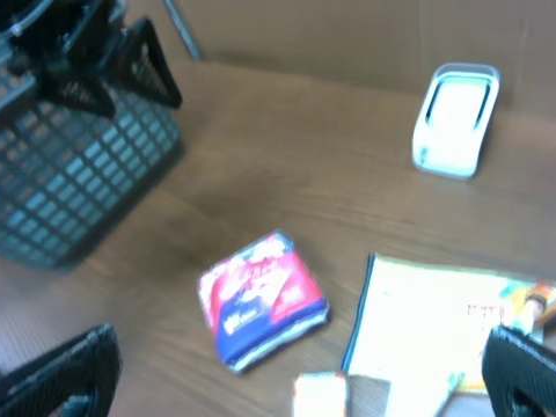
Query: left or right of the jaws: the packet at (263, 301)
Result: Left.
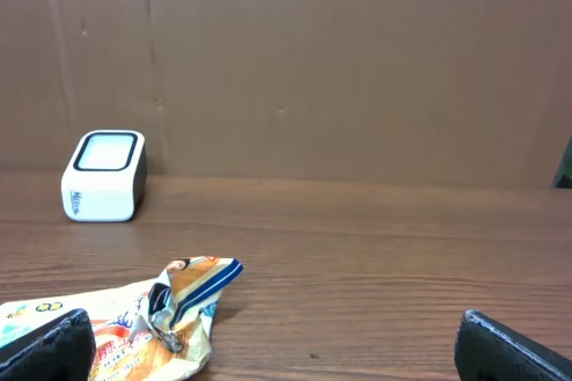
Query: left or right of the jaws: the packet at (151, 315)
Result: Left.
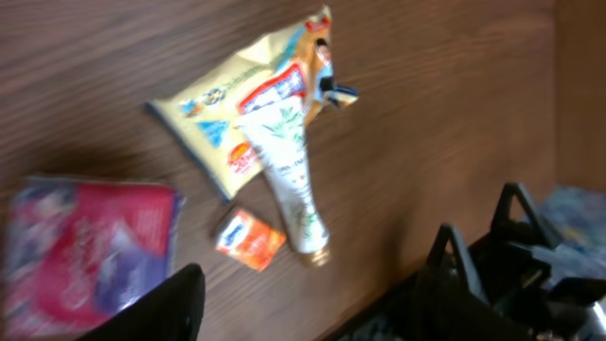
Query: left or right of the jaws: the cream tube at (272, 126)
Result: Left.
